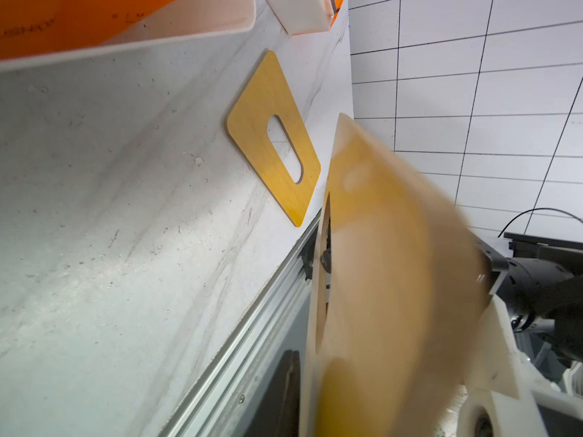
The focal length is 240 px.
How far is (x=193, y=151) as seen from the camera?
0.230 metres

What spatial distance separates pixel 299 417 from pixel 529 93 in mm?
684

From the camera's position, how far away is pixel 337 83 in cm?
49.3

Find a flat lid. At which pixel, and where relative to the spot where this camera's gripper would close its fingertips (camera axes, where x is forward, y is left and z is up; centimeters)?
(271,140), offset (22.5, 3.2, 14.5)

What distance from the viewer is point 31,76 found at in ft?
0.467

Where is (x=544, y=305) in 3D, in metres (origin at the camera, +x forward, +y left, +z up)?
(0.174, -0.197, -0.064)

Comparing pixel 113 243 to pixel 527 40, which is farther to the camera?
pixel 527 40

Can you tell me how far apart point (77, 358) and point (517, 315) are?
0.314 m

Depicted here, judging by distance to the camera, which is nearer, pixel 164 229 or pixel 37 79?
pixel 37 79

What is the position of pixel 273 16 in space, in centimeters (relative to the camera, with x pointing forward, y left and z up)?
(30.0, 2.0, 22.8)

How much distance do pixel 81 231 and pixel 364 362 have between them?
0.187 meters

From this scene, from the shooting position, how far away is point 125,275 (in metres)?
0.195

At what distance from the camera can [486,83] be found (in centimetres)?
48.9

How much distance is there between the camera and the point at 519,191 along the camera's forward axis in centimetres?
55.2

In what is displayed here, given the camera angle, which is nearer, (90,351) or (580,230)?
(90,351)

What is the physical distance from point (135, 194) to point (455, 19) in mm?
632

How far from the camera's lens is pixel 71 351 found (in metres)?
0.173

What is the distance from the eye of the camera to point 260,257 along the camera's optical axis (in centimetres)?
33.9
